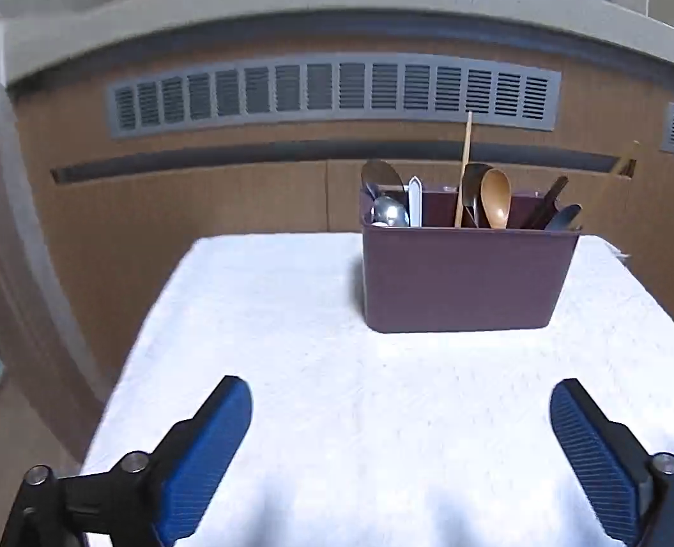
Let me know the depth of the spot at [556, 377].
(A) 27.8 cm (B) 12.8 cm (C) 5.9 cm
(A)
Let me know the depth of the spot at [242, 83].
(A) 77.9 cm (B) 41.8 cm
(B)
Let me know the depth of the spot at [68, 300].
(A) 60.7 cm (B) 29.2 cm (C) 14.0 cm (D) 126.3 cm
(A)
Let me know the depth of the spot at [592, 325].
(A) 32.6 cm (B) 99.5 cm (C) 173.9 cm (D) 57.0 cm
(A)
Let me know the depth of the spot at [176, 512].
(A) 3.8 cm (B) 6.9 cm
(B)
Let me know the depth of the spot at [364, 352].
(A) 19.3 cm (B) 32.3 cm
(B)
